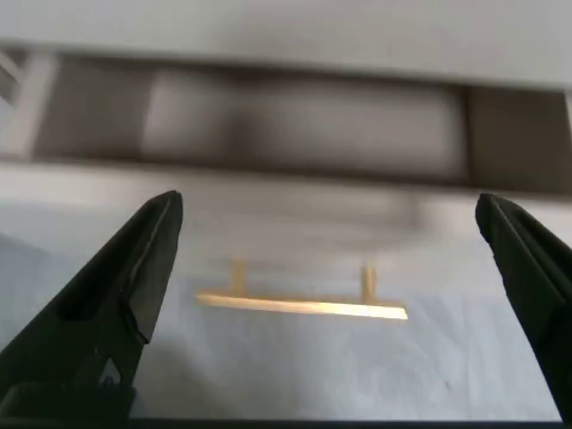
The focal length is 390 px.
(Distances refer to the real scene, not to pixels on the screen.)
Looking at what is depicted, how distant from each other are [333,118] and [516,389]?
564 millimetres

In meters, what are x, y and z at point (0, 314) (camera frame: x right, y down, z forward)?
(-0.496, 0.174, 0.698)

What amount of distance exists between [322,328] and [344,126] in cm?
39.9

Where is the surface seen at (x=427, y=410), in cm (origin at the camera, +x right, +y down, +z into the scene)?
(23.0, 31.8, 61.8)

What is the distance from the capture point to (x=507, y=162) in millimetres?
285

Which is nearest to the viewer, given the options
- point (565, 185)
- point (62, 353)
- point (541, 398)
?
point (62, 353)

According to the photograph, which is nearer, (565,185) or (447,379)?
(565,185)

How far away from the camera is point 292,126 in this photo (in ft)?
1.251

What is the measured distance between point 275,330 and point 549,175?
519 mm

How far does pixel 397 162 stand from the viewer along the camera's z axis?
369mm

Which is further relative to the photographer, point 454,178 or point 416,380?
point 416,380

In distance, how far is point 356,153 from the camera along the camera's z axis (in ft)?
1.222

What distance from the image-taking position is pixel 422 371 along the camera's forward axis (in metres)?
0.636

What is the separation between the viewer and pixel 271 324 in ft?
2.188

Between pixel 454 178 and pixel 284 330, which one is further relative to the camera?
pixel 284 330

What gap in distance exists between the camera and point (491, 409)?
2.016ft

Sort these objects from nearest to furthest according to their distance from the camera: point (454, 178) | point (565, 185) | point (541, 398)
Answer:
1. point (565, 185)
2. point (454, 178)
3. point (541, 398)

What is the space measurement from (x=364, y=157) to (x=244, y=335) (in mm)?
417

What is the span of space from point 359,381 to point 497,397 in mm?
229

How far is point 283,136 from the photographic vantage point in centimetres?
38.1

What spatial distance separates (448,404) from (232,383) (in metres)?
0.354

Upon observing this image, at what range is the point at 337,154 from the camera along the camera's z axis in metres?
0.373

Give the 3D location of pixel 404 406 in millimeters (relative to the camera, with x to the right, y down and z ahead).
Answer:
(193, 313, 621)
